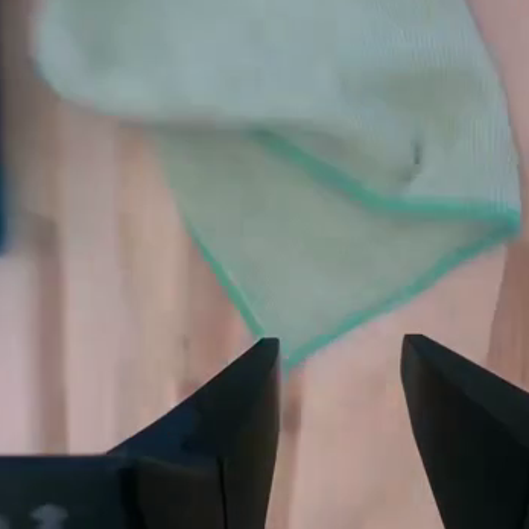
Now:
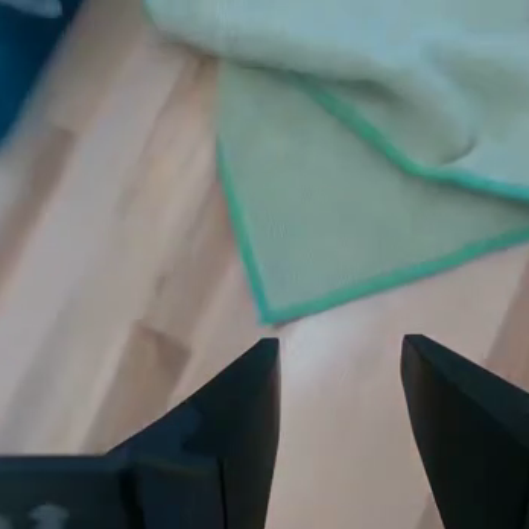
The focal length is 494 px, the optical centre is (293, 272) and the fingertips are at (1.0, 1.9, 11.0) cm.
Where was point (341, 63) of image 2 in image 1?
[261, 117]
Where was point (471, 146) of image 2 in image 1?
[421, 165]
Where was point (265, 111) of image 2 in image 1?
[212, 171]
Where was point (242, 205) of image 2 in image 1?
[223, 263]
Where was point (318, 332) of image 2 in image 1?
[325, 364]
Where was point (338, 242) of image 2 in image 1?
[319, 281]
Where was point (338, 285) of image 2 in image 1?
[330, 320]
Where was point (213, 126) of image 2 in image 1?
[171, 191]
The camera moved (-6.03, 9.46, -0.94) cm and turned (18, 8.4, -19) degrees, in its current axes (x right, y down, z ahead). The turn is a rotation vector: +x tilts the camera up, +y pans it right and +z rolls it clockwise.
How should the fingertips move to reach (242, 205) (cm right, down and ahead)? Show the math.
Same point in image 1: (223, 263)
Lens distortion: small
Corrected for the turn = (223, 263) rotated by (-18, -8.4, 19) degrees = (124, 385)
Parallax in y = 385 - 205 = 180 px
Pixels from centre = 385 - 272 = 113 px
Depth = (focal length * move down - pixels from centre * move ahead) / parallax = (494 * 9.46 - 113 * (-0.94)) / 180 = (4673.24 - (-106.22)) / 180 = 4779.46 / 180 = 26.6 cm
Right of the camera = (x - centre x) * depth / focal length = (242 - 293) * 26.6 / 494 = -2.7 cm
Down from the camera = (y - centre y) * depth / focal length = (205 - 272) * 26.6 / 494 = -3.6 cm
Offset = (right, down, depth) - fingertips = (-2.7, -3.6, 26.6) - (1.0, 1.9, 11.0) = (-3.7, -5.5, 15.6) cm
Is that point where the fingertips would close? no
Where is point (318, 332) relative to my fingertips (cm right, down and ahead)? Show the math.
Same point in image 1: (325, 364)
Lens distortion: small
Corrected for the turn = (325, 364) rotated by (-18, -8.4, 19) degrees = (189, 533)
Parallax in y = 533 - 332 = 201 px
Pixels from centre = 533 - 272 = 261 px
Depth = (focal length * move down - pixels from centre * move ahead) / parallax = (494 * 9.46 - 261 * (-0.94)) / 201 = (4673.24 - (-245.34)) / 201 = 4918.58 / 201 = 24.5 cm
Right of the camera = (x - centre x) * depth / focal length = (318 - 293) * 24.5 / 494 = 1.2 cm
Down from the camera = (y - centre y) * depth / focal length = (332 - 272) * 24.5 / 494 = 3.0 cm
Offset = (right, down, depth) - fingertips = (1.2, 3.0, 24.5) - (1.0, 1.9, 11.0) = (0.2, 1.1, 13.5) cm
Is that point where the fingertips would close? no
